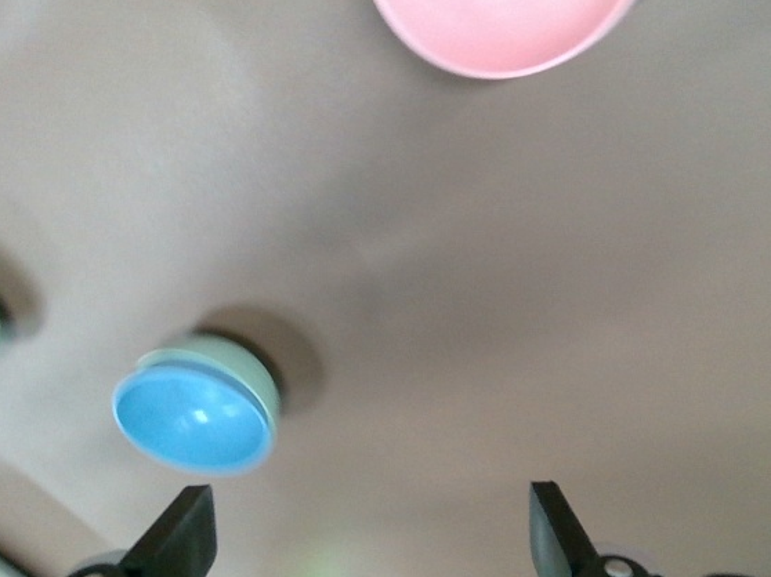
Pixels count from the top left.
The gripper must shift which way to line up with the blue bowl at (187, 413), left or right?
That's left.
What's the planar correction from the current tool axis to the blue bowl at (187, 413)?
Move 19.5 cm to the left and 9.0 cm down.
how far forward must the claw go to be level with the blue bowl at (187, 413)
Estimated 32.9 cm.
